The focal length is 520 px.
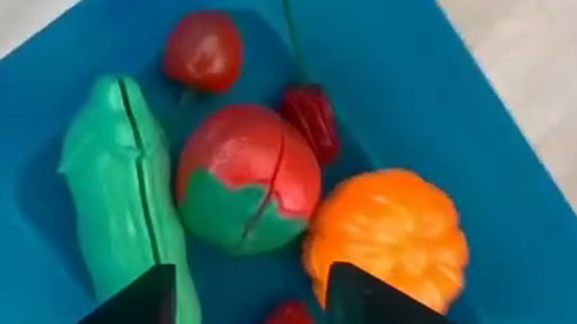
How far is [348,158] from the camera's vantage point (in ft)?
0.623

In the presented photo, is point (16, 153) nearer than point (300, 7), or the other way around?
point (16, 153)

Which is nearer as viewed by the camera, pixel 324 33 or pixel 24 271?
pixel 24 271

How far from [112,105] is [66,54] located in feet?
0.084

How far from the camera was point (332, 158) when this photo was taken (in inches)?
7.18

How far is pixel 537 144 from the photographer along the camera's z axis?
222mm

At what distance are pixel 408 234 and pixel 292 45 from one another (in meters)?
0.075

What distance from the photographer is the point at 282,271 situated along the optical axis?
6.99 inches

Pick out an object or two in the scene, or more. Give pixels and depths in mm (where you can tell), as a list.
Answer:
- red-and-green tomato (249, 178): 141 mm
- tub (461, 113)
- green cucumber (126, 210): 139 mm

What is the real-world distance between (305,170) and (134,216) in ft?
0.163

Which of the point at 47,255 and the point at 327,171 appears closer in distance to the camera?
the point at 47,255

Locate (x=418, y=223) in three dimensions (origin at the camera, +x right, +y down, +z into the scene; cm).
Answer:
(3.7, 1.8, 15.9)

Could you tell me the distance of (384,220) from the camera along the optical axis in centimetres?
15.7

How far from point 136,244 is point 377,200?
0.071 m

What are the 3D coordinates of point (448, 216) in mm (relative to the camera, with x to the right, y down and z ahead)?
(47, 17, 164)

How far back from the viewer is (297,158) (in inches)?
5.83

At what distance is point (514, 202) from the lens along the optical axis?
0.166m

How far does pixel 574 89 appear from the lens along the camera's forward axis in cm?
22.8
